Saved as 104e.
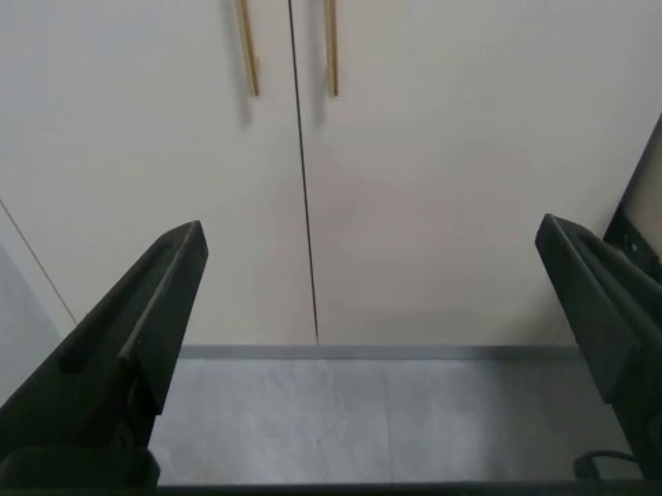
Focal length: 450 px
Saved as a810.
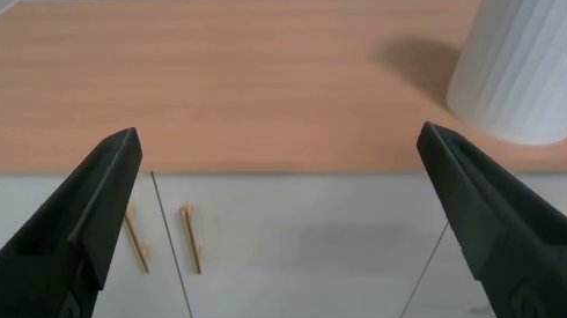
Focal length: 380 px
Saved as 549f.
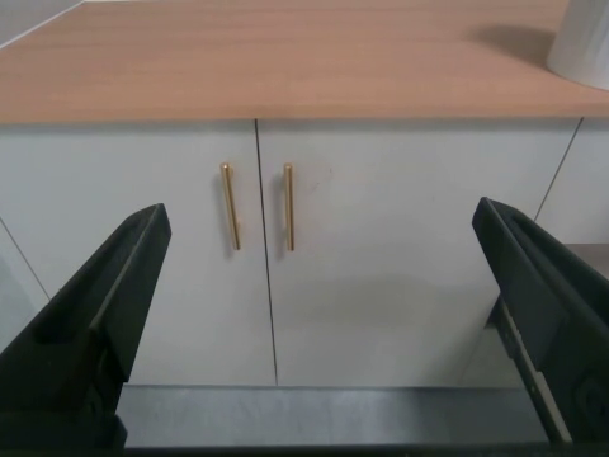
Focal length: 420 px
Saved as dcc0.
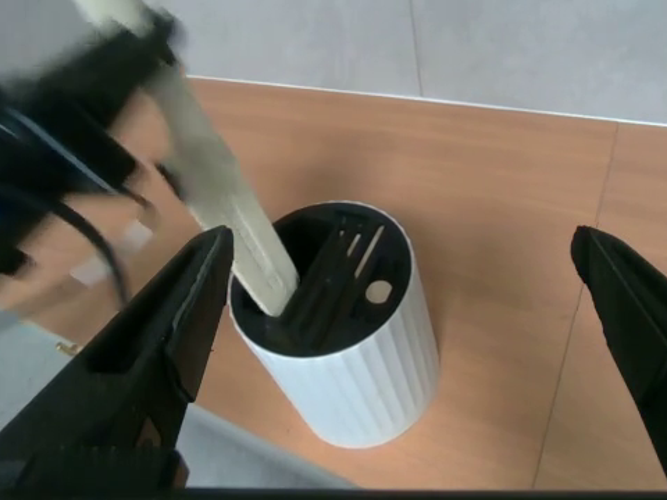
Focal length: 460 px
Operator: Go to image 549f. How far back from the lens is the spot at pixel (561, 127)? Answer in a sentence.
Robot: From the lens, the spot at pixel (561, 127) is about 51.9 cm away.
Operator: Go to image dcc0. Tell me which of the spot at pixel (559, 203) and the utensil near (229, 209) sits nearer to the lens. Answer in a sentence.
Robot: Of the utensil near (229, 209) and the spot at pixel (559, 203), the one nearer the lens is the utensil near (229, 209).
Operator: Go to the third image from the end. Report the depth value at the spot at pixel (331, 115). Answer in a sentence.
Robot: Relative to the camera, the spot at pixel (331, 115) sits at a depth of 50.4 cm.
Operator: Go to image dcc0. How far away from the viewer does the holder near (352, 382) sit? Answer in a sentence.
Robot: The distance between the lens and the holder near (352, 382) is 35.7 cm.
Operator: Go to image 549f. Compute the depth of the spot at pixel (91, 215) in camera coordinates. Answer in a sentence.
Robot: The camera is separated from the spot at pixel (91, 215) by 59.6 cm.
